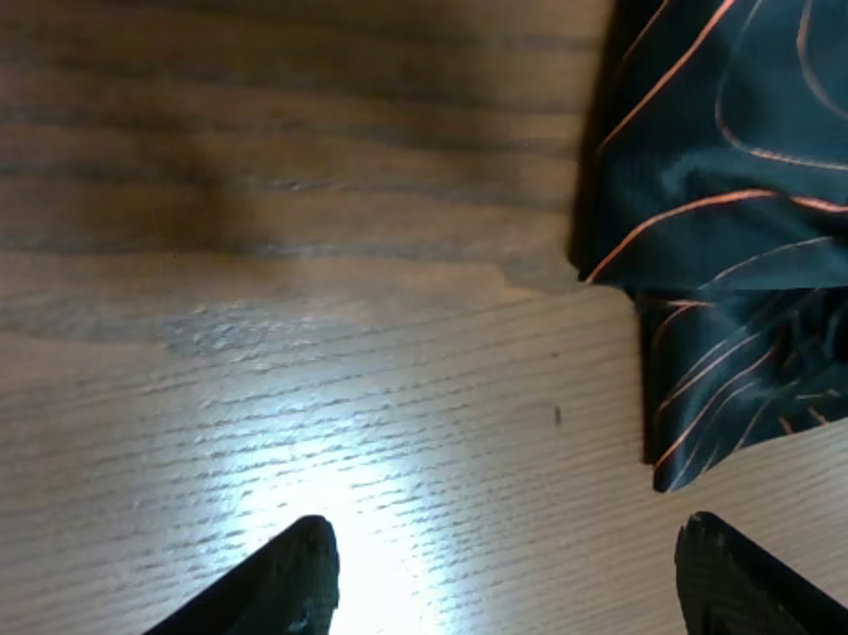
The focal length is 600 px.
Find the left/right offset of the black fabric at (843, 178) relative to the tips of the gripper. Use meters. Looks like 0.077 m to the right.
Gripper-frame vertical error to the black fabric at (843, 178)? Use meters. Move 0.044 m up.
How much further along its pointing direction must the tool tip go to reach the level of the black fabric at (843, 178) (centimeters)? The black fabric at (843, 178): 6.8 cm.
